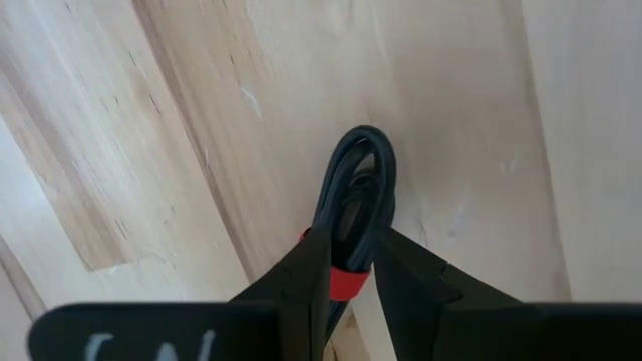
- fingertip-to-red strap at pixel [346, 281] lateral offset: Left by 1 mm.
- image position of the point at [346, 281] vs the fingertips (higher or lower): Lower.
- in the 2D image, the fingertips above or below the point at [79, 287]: Above.
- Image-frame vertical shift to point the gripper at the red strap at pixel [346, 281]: Down.
